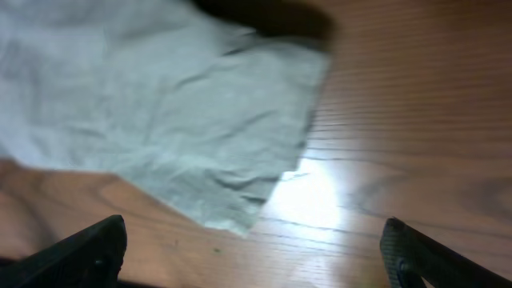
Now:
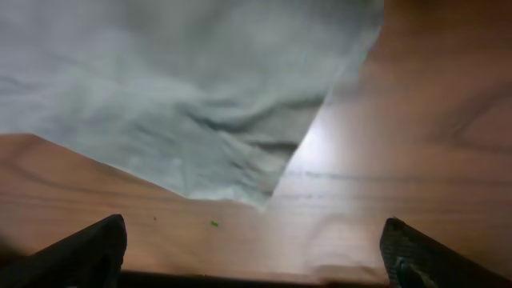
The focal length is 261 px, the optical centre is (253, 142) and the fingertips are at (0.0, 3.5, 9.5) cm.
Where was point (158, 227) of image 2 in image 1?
[178, 249]
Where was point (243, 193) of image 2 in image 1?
[235, 225]
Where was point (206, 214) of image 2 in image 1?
[212, 242]
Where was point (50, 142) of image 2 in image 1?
[124, 180]
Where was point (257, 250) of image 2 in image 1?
[244, 274]
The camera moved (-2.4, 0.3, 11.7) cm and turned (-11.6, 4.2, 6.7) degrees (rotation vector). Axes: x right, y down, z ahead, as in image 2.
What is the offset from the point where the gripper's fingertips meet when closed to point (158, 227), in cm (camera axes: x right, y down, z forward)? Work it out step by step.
Match in image 1: (178, 249)
Lens distortion: small
Without the rotation = (178, 249) rotated by (11.6, -4.2, -6.7) degrees = (172, 202)
Parallax in y = 202 − 227 = -25 px
Pixels from centre = 202 − 142 = 60 px
Depth = (focal length × move down − pixels from centre × move ahead) ÷ parallax = (261 × 0.3 − 60 × 11.7) ÷ (-25) = (78.3 − 702) ÷ (-25) = -623.7 ÷ (-25) = 24.9 cm
Right of the camera = (x − centre x) × depth ÷ focal length = (158 − 253) × 24.9 ÷ 261 = -9.1 cm
Down from the camera = (y − centre y) × depth ÷ focal length = (227 − 142) × 24.9 ÷ 261 = 8.1 cm
Offset = (right, down, depth) − fingertips = (-9.1, 8.1, 24.9) − (0.0, 3.5, 9.5) = (-9.1, 4.6, 15.4) cm
If I closed now, would that point be between the fingertips? no
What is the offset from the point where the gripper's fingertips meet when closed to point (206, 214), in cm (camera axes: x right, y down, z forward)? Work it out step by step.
Match in image 1: (212, 242)
Lens distortion: small
Without the rotation = (212, 242) rotated by (11.6, -4.2, -6.7) degrees = (203, 191)
Parallax in y = 191 − 214 = -23 px
Pixels from centre = 191 − 142 = 49 px
Depth = (focal length × move down − pixels from centre × move ahead) ÷ parallax = (261 × 0.3 − 49 × 11.7) ÷ (-23) = (78.3 − 573.3) ÷ (-23) = -495 ÷ (-23) = 21.5 cm
Right of the camera = (x − centre x) × depth ÷ focal length = (206 − 253) × 21.5 ÷ 261 = -3.9 cm
Down from the camera = (y − centre y) × depth ÷ focal length = (214 − 142) × 21.5 ÷ 261 = 5.9 cm
Offset = (right, down, depth) − fingertips = (-3.9, 5.9, 21.5) − (0.0, 3.5, 9.5) = (-3.9, 2.4, 12.0) cm
If I closed now, would that point be between the fingertips? no
